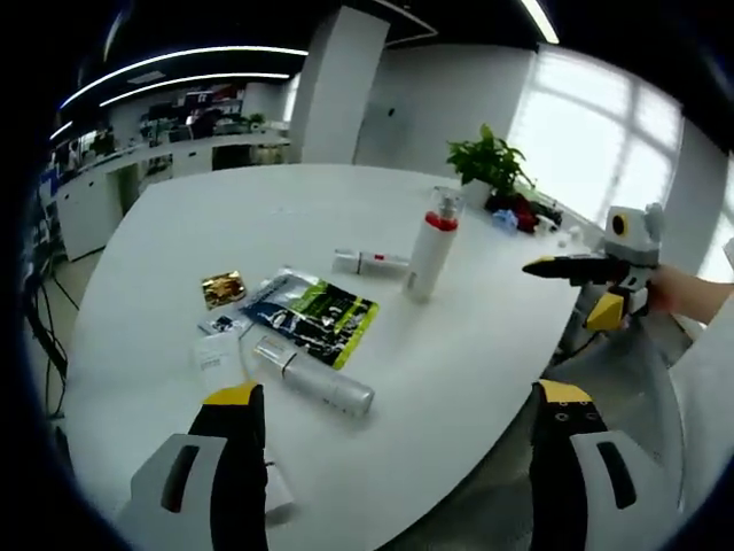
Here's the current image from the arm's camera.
need width of the small white bottle at pixel (439, 226)
I need it in inches. -> 1.7 in
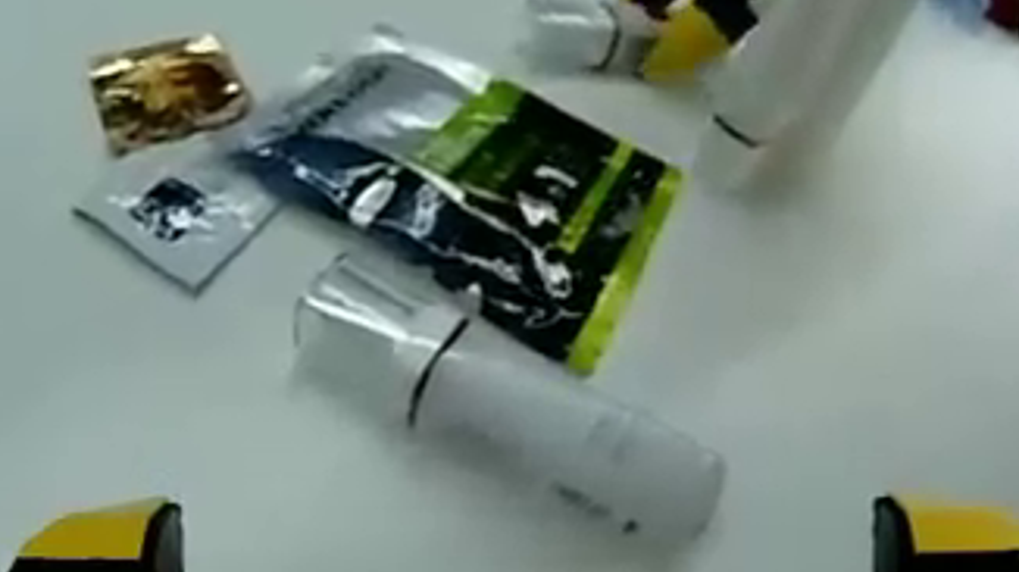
need width of the small white tube at pixel (386, 339)
I need it in inches. -> 1.1 in
